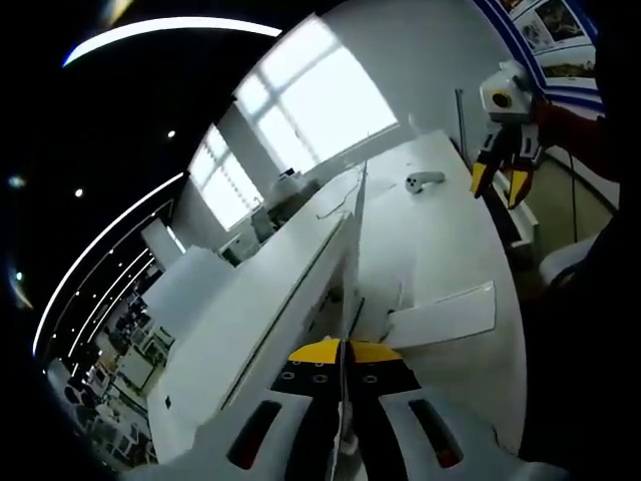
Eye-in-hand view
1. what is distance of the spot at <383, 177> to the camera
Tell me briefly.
Somewhere near 999mm.
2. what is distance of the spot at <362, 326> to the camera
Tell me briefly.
Somewhere near 295mm.
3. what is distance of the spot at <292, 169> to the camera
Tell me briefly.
Somewhere near 2522mm.
